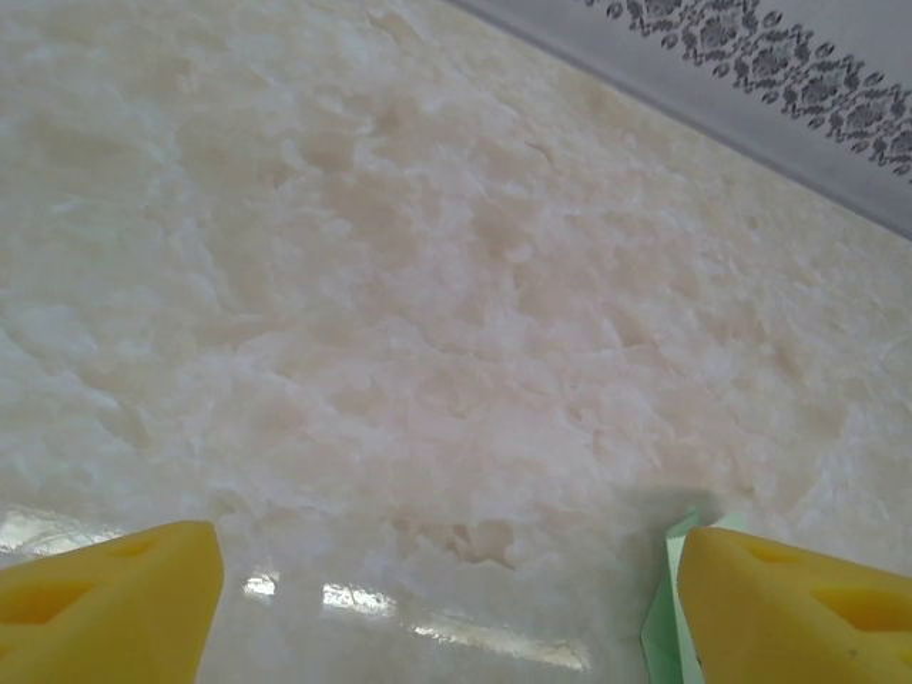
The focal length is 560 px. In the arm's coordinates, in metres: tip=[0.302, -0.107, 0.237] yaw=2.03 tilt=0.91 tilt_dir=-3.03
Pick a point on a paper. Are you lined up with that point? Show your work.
Paper: at (670, 651)
Spot straight below the gripper: (269, 560)
Error right in the picture ≈ 0.248 m
Error up in the picture ≈ -0.051 m
Picture right, in the arm's axes = (cos(yaw), sin(yaw)) = (cos(2.03), sin(2.03)) = (-0.443, 0.896)
Picture up, in the arm's axes = (-sin(yaw), cos(yaw)) = (-0.896, -0.443)
Move = error right · picture right + error up · picture up = 0.248 · (-0.443, 0.896) + (-0.051) · (-0.896, -0.443) = (-0.064, 0.245) m
Goal = tip + move = (0.302, -0.107) + (-0.064, 0.245) = (0.238, 0.138) m
Distance to move = √((-0.064)² + 0.245²) = 0.253 m
Lined up (within 0.02 m)? 0.253 ≥ 0.02, so no
